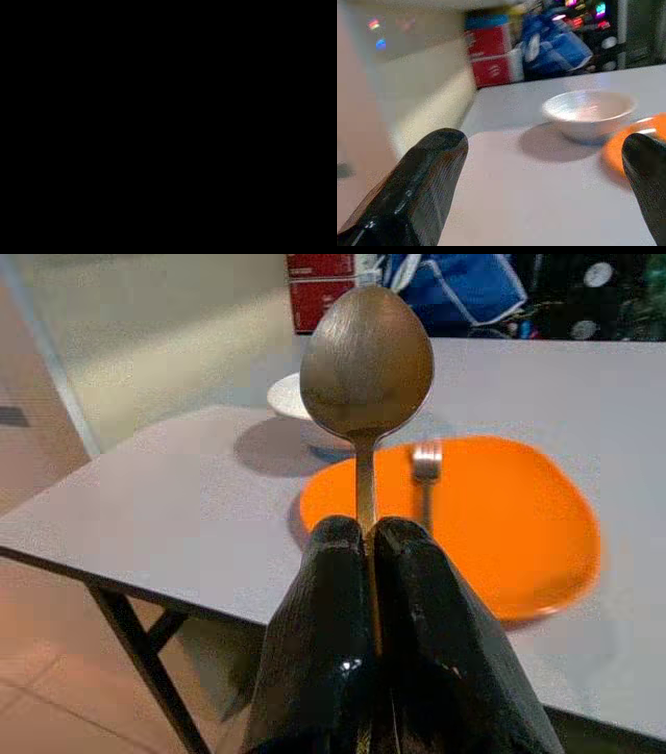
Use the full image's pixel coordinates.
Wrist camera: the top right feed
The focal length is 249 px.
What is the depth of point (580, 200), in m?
0.32
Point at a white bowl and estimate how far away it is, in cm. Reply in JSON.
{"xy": [589, 112], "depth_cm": 50.1}
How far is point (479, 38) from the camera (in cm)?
87.8
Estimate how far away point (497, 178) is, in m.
0.39
